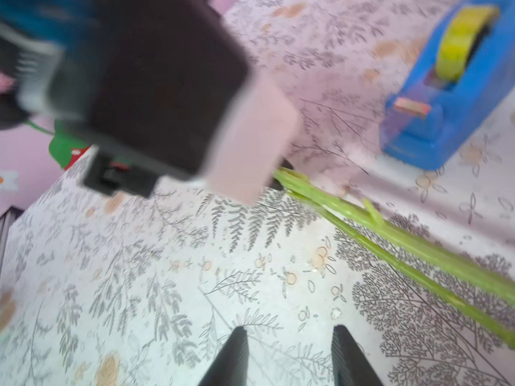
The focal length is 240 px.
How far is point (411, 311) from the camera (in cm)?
14.7
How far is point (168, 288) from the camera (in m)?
0.236
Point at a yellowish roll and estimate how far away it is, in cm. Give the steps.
Location: (473, 18)
Edge pixels: (446, 29), (475, 47)
Size in the image = sqrt((475 - 446)^2 + (47 - 29)^2) = 34 px
True size: about 2.1 cm
Depth = focal length * true size / size in the image = 240 * 2.1 / 34 = 14.8 cm
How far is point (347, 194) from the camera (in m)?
0.203
